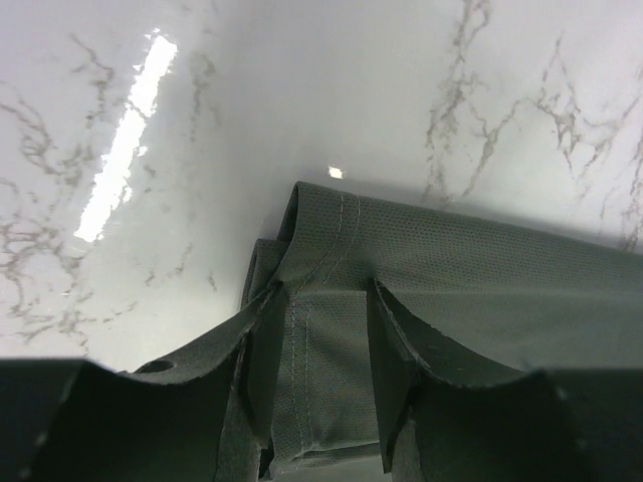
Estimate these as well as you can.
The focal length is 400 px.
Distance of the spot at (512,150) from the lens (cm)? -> 14.6 cm
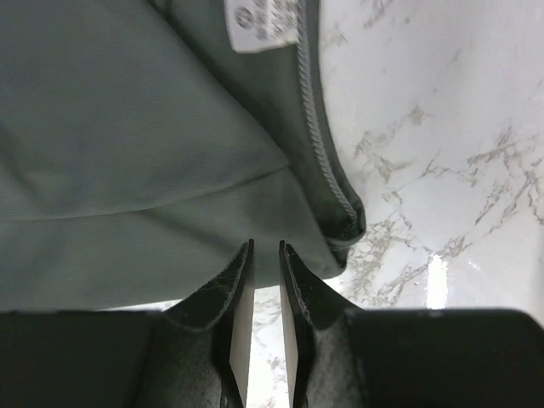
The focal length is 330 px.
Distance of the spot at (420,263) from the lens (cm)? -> 19.4 cm
